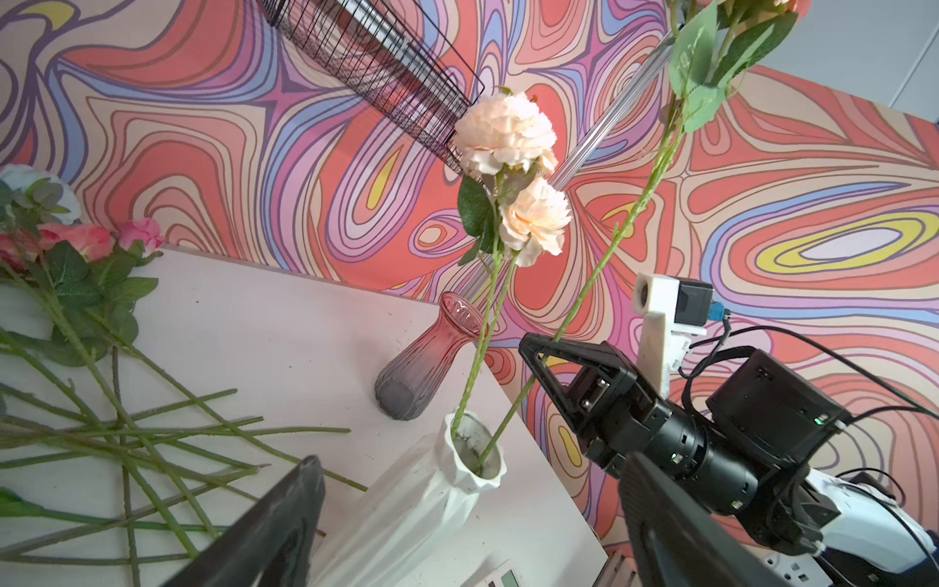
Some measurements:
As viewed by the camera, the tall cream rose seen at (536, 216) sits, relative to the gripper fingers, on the right.
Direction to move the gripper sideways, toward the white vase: left.
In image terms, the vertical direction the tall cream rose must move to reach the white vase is down.
